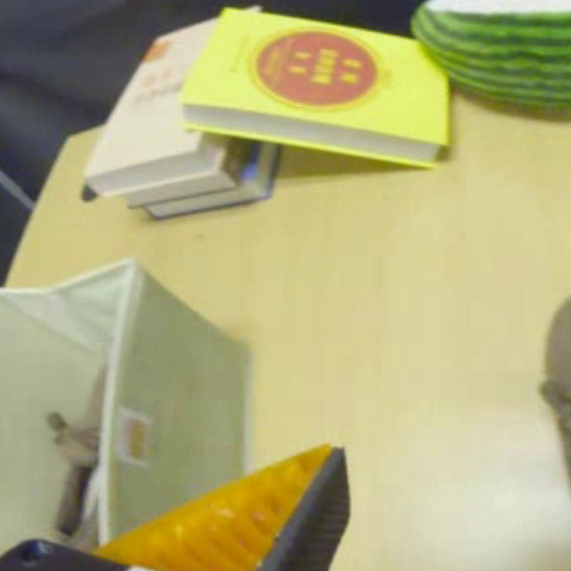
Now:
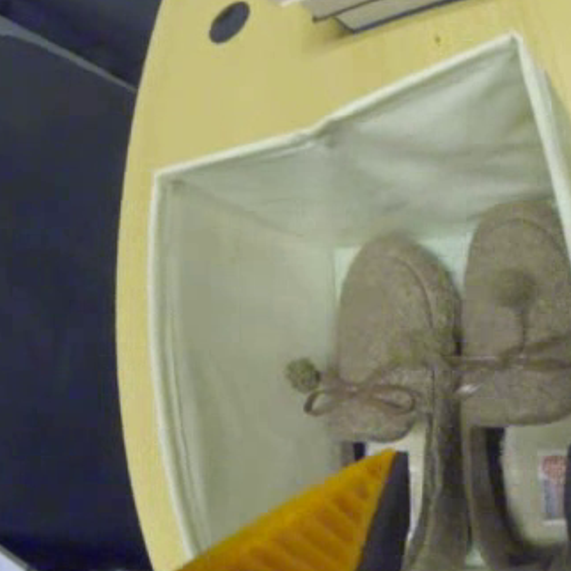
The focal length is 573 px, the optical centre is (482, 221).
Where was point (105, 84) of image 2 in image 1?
[14, 198]
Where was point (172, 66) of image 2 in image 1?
[53, 208]
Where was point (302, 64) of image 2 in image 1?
[125, 233]
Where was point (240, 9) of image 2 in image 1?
[103, 177]
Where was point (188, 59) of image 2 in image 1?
[64, 206]
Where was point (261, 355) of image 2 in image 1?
[32, 412]
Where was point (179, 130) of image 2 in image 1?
[43, 259]
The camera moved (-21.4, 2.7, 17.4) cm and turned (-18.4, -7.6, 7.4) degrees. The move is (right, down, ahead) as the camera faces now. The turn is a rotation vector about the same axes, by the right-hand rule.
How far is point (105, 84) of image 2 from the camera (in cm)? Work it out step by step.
In image 1: (14, 198)
Lens distortion: too large to triangulate
Depth by eye ≈ 77.7 cm
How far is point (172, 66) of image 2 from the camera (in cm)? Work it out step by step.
In image 1: (53, 208)
Lens distortion: too large to triangulate
Depth by eye ≈ 54.7 cm
